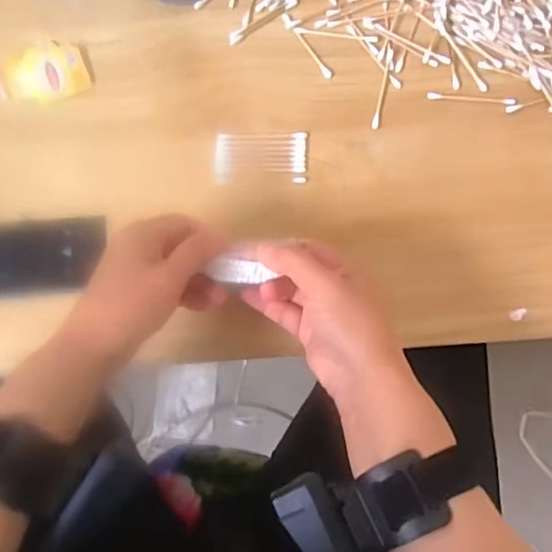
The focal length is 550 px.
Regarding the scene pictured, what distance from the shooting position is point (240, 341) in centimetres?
41.7

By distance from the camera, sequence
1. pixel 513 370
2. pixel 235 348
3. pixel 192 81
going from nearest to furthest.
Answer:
pixel 235 348 < pixel 192 81 < pixel 513 370

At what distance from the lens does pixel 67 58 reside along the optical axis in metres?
0.453

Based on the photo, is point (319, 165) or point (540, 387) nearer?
point (319, 165)

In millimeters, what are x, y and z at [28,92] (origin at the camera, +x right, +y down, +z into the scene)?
(-209, -155, 442)

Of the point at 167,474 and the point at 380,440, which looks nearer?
the point at 380,440

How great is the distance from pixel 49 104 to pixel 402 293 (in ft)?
1.065

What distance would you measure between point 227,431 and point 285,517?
613mm

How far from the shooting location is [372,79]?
461 mm

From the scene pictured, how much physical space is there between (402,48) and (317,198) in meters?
0.156

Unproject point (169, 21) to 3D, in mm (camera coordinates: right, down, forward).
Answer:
(-94, -225, 465)

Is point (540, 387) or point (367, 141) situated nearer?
point (367, 141)

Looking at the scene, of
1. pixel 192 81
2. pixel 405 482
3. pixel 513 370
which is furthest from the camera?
pixel 513 370

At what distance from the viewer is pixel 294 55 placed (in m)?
0.464

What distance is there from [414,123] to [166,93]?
210 mm

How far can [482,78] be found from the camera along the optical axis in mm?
469

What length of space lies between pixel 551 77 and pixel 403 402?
32.2cm

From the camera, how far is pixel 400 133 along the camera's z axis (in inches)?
17.95

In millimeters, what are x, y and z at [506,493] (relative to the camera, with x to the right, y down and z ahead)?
(355, 335, 920)

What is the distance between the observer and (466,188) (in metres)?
0.450

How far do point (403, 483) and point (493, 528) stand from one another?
46mm

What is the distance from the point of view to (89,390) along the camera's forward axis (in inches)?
11.51

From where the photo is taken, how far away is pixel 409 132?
1.496ft
